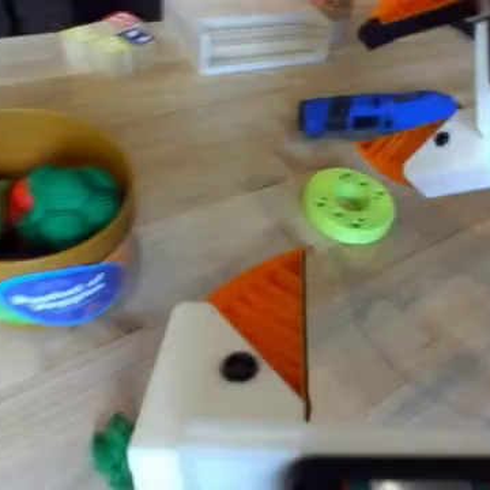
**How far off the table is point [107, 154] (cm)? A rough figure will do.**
9cm

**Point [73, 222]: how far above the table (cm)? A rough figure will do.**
10cm

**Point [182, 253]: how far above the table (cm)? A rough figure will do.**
0cm

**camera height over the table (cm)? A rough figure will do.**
34cm

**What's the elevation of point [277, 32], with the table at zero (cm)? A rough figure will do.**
3cm

